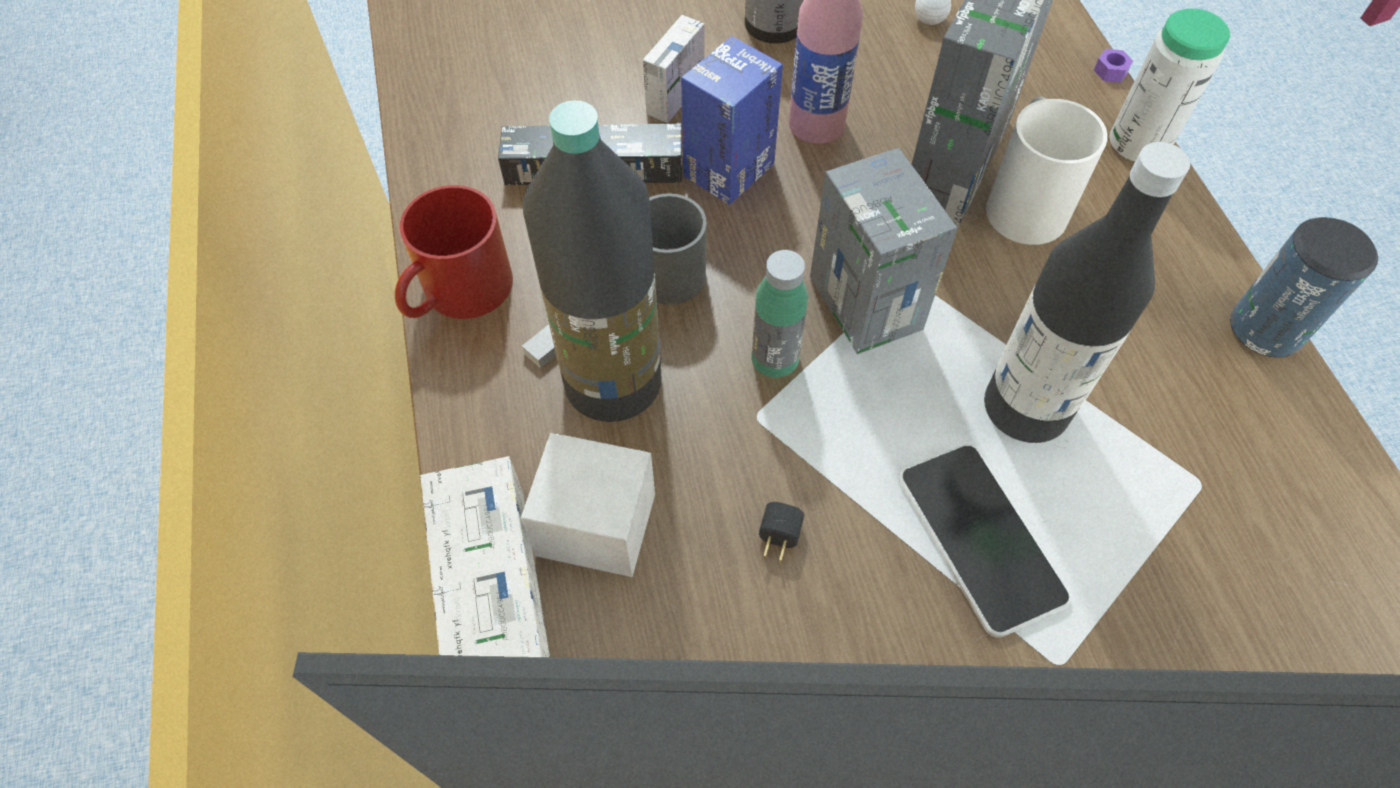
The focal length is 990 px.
**Question:** Pixel (699, 266) and pixel (1073, 239): which one is nearer to the camera?
**Answer:** pixel (1073, 239)

**Question:** Pixel (33, 412) and the box at (671, 67): which one is nearer to the camera?
**Answer:** the box at (671, 67)

**Question:** Pixel (256, 761) and pixel (958, 427): which one is nearer to the camera?
**Answer:** pixel (256, 761)

